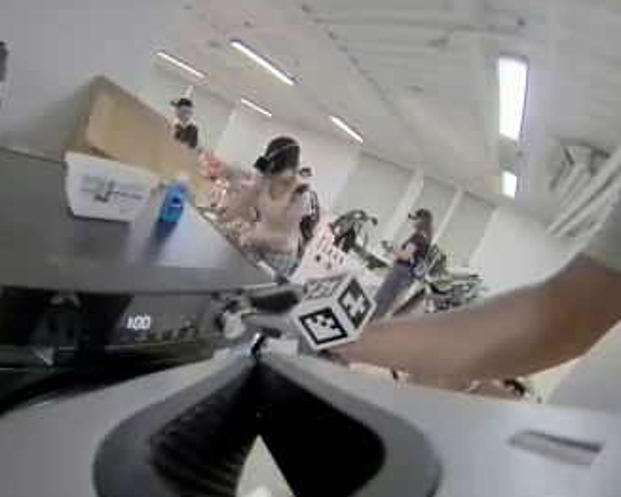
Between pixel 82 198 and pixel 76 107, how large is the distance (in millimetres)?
1268

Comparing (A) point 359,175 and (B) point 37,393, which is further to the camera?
(A) point 359,175

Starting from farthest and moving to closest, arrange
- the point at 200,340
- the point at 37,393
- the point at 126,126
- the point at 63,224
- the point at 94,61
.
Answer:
the point at 94,61 > the point at 126,126 > the point at 200,340 > the point at 63,224 > the point at 37,393

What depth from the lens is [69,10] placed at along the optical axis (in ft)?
2.540

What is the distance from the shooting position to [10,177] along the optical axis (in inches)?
13.51

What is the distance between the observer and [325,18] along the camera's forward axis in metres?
2.341

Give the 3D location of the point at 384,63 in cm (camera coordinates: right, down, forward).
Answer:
(89.4, -200.1, 281.1)

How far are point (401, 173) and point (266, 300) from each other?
15.556 feet

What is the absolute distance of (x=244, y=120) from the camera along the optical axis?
5038 mm

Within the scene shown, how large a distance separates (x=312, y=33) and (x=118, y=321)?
3273 millimetres

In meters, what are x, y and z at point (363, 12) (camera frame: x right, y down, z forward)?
(0.555, -2.008, 2.033)

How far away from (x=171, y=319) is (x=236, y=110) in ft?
17.902

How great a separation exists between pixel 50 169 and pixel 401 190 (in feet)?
15.721

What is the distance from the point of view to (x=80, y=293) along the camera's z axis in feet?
0.859

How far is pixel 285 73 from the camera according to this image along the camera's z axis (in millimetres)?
3783

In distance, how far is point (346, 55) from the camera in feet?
9.762

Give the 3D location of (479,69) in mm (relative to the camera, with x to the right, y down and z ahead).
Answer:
(1401, -1354, 1925)

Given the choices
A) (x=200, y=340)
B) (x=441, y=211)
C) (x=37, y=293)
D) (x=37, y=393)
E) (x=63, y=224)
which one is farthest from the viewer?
(x=441, y=211)

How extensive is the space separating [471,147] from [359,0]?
2609 mm

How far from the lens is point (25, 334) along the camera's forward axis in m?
0.226

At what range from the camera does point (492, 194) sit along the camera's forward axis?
4.302 metres

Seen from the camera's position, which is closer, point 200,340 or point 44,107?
point 200,340

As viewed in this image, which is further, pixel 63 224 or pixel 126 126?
pixel 126 126
